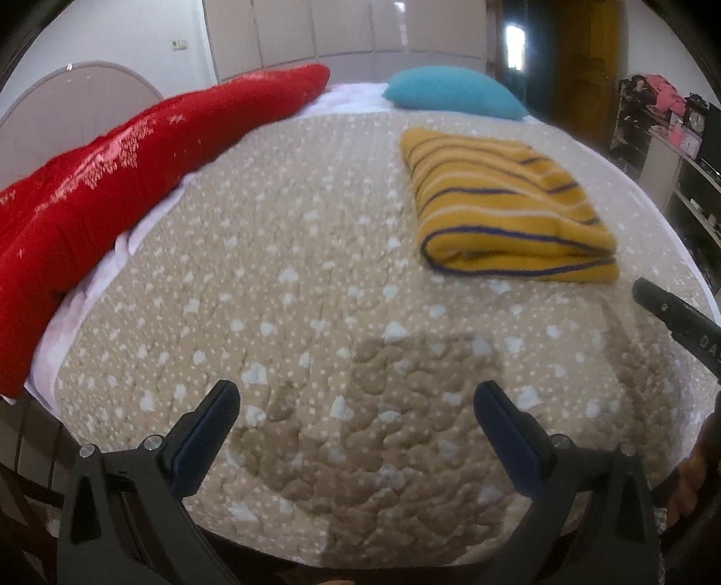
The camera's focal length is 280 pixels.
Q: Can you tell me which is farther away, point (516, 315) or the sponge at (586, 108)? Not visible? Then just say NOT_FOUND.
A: NOT_FOUND
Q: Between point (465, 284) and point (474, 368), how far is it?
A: ~7.2cm
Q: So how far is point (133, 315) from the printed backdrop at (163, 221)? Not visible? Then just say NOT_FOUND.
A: NOT_FOUND
